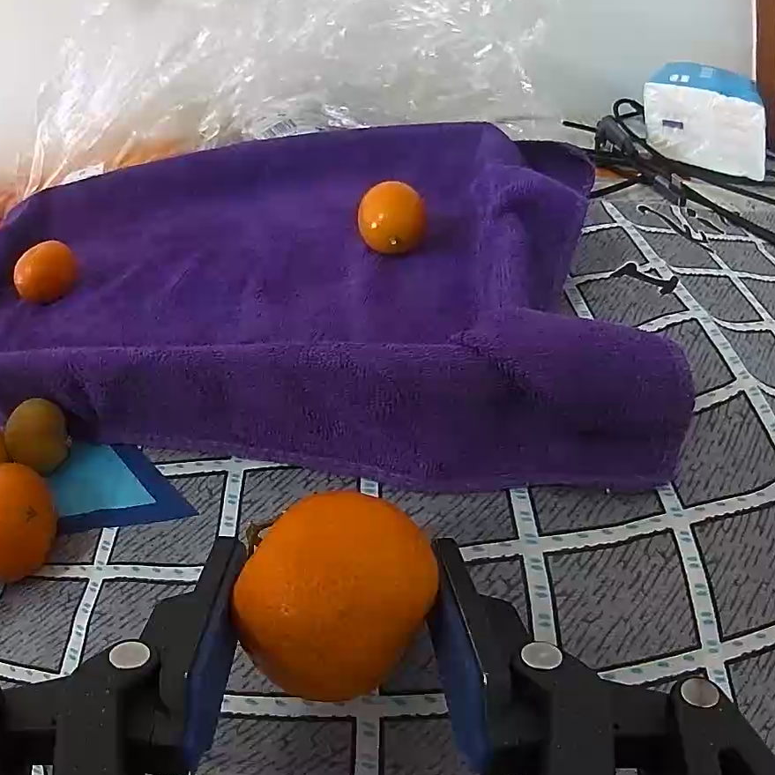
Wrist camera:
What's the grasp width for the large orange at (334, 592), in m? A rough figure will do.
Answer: Roughly 0.03 m.
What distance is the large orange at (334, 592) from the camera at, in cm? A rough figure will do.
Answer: Roughly 9 cm.
